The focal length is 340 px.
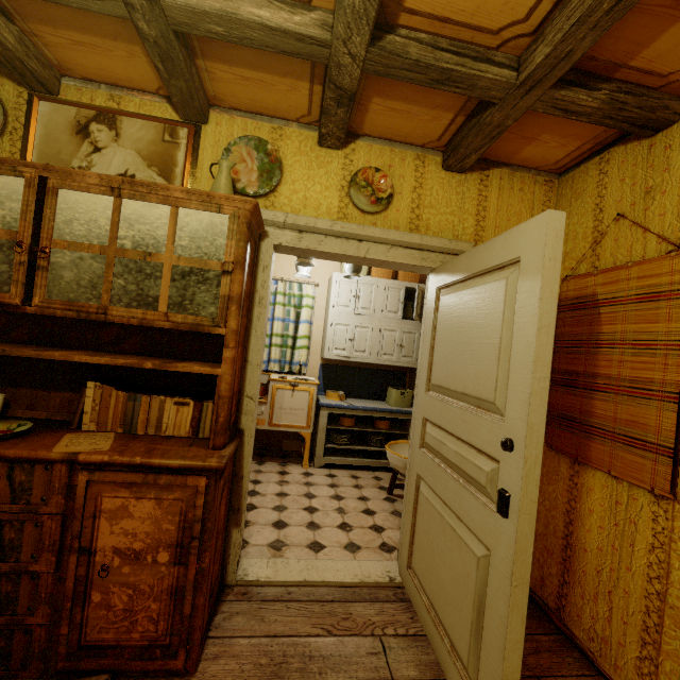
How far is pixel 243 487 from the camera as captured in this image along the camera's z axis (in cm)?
210

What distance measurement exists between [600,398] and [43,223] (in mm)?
2959

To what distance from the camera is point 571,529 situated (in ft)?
6.62

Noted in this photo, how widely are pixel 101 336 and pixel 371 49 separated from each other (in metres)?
2.00

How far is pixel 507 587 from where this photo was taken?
127 cm

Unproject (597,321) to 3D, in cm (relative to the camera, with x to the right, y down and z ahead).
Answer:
(149, -11, 196)

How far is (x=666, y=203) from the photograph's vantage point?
1.69 meters

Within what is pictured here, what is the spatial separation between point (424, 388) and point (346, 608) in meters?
1.38

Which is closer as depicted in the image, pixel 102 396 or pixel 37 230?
pixel 102 396

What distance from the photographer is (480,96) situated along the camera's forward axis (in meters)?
1.65

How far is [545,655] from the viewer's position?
1829 millimetres

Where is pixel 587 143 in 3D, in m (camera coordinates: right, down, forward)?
(1.51, -1.20, 2.08)

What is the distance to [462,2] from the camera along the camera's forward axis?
4.39 feet

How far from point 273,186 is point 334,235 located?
1.56 feet

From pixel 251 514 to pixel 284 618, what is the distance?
45.3 inches

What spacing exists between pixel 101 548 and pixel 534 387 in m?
1.91

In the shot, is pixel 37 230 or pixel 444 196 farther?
pixel 444 196

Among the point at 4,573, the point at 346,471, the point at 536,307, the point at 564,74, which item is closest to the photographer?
the point at 536,307

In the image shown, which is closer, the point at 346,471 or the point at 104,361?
the point at 104,361

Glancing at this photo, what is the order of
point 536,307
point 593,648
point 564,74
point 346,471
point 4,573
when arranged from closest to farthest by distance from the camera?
point 536,307, point 4,573, point 564,74, point 593,648, point 346,471

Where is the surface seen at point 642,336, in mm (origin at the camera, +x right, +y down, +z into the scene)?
(1514, -19, 1703)

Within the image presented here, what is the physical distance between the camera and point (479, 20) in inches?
55.2

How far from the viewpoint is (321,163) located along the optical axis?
7.23 ft
